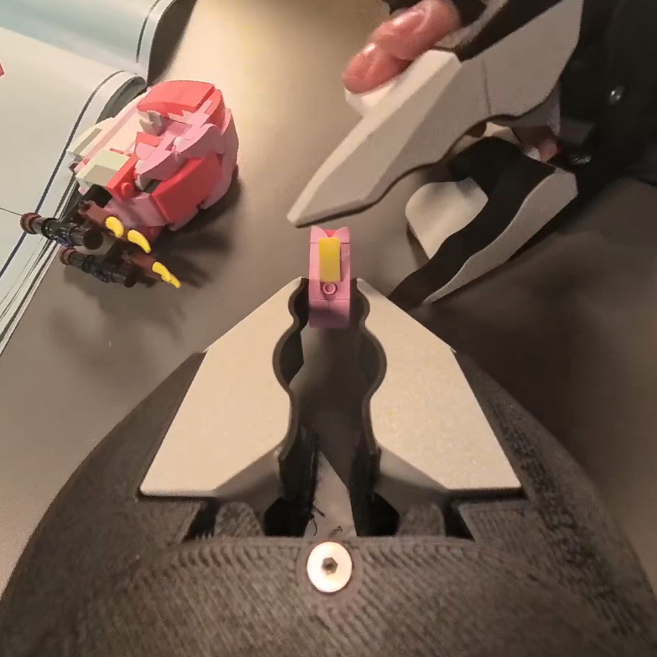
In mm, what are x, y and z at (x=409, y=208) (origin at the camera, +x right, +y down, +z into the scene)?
(44, -64, 190)

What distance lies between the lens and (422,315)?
0.179 metres

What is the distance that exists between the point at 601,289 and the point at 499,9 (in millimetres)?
172

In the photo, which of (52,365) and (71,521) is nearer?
(71,521)

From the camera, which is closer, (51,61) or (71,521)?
(71,521)

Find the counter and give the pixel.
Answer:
(276, 52)

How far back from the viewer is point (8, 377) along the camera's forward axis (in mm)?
137

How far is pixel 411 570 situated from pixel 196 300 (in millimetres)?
136

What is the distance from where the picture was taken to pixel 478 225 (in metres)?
0.156

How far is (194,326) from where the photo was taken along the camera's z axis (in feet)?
0.511

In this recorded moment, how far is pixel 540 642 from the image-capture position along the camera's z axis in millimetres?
44

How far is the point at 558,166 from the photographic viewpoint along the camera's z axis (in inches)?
5.82

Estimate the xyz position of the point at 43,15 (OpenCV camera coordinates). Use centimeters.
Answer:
(-14.0, -15.4, 17.7)

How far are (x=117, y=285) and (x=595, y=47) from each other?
19.1cm

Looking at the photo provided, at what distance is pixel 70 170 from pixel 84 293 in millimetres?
51

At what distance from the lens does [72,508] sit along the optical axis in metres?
0.062

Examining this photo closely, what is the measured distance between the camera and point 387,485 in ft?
0.239

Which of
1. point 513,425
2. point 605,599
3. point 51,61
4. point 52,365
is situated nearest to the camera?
point 605,599
